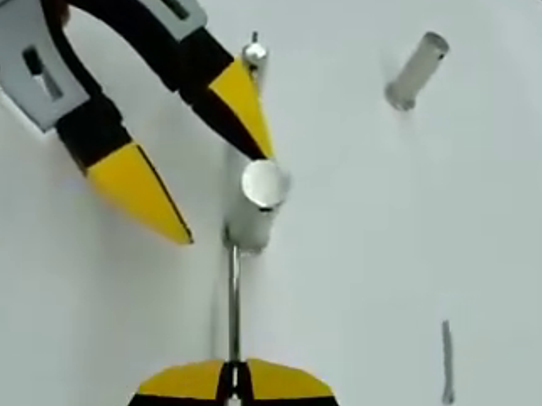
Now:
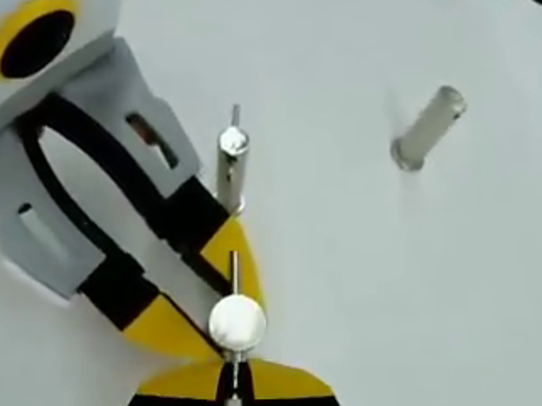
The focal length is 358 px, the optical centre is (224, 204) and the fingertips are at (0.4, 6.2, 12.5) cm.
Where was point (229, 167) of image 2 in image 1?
[252, 73]
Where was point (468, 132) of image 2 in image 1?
[457, 83]
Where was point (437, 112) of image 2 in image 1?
[424, 55]
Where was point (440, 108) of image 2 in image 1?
[426, 52]
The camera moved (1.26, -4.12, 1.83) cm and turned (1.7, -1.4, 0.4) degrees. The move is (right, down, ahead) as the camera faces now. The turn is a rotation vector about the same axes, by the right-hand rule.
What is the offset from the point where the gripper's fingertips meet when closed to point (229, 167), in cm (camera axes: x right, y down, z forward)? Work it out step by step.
Match in image 1: (252, 73)
Lens distortion: small
With the camera's turn undone = (252, 73) rotated by (-1.7, 1.4, -0.4) degrees = (260, 84)
Shift in y = 84 - 167 = -83 px
Pixels from centre = 84 - 204 = -120 px
Depth = (focal length * move down - pixels from centre * move ahead) / shift = (358 * (-4.12) - (-120) * 1.83) / (-83) = (-1474.96 - (-219.6)) / (-83) = -1255.36 / (-83) = 15.1 cm
Right of the camera = (x - centre x) * depth / focal length = (229 - 224) * 15.1 / 358 = 0.2 cm
Down from the camera = (y - centre y) * depth / focal length = (167 - 204) * 15.1 / 358 = -1.6 cm
Offset = (right, down, depth) - fingertips = (0.2, -1.6, 15.1) - (0.4, 6.2, 12.5) = (-0.2, -7.8, 2.6) cm
Between the fingers? no
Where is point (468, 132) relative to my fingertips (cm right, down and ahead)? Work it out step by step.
Match in image 1: (457, 83)
Lens distortion: too large to triangulate
Depth ≈ 23.6 cm
Right of the camera ≈ 19.8 cm
Down from the camera ≈ -5.8 cm
Offset = (right, down, depth) - fingertips = (19.8, -5.8, 23.6) - (0.4, 6.2, 12.5) = (19.4, -12.0, 11.1) cm
Between the fingers? no
